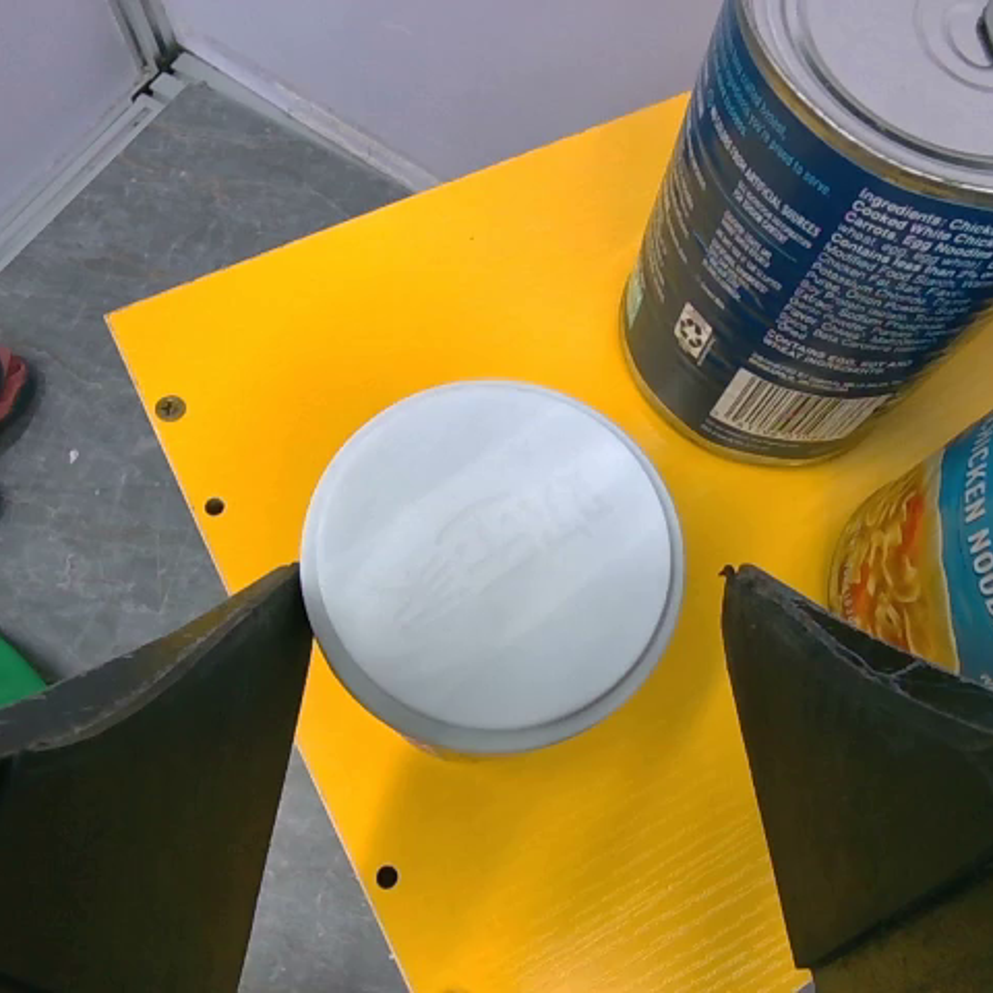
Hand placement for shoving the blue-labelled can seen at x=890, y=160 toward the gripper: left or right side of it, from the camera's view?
right
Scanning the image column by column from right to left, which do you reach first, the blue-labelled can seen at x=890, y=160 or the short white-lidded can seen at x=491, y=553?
the blue-labelled can
